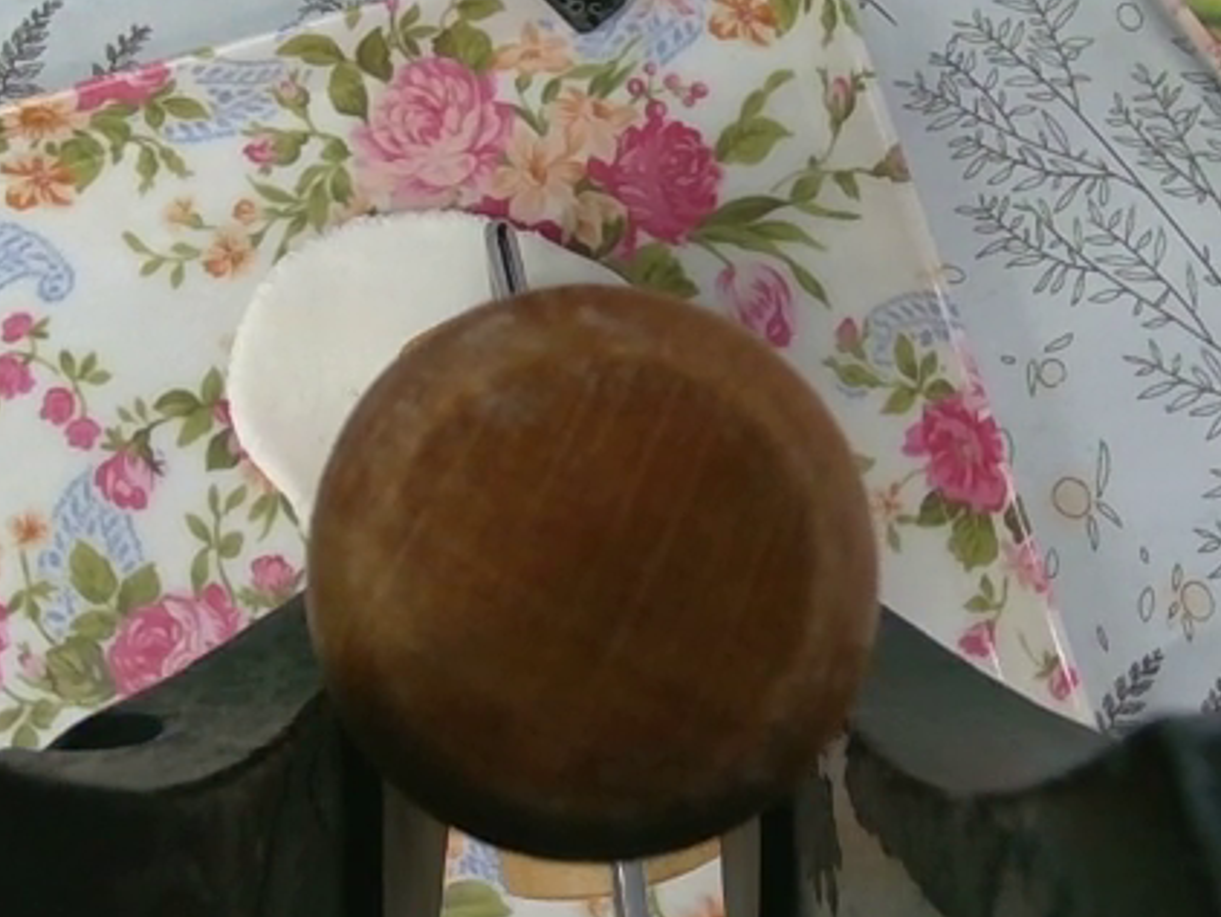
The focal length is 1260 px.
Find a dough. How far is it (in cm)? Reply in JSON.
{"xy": [368, 284], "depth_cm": 25.0}
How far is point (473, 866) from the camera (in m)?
0.244
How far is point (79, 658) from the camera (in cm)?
24.5
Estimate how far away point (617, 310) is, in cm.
8.1
